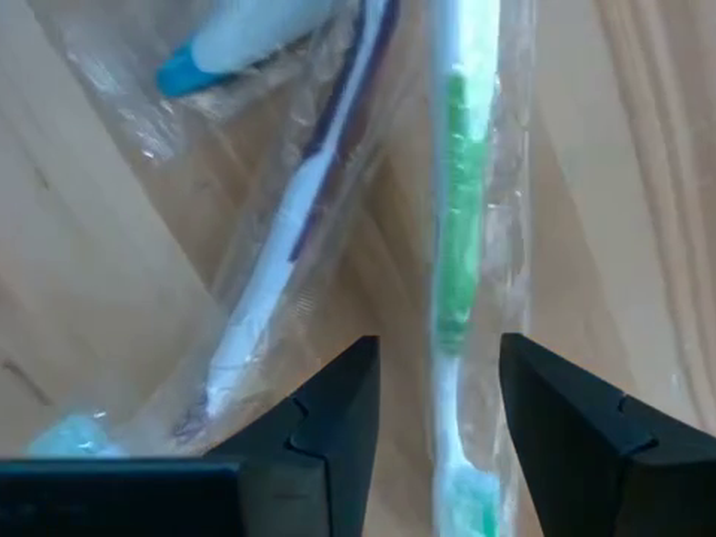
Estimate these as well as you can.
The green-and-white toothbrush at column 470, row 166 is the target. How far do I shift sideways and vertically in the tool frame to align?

4 mm right / 40 mm up

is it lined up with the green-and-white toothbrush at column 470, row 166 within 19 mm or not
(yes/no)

no

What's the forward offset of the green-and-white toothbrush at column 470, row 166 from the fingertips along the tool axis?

6 mm

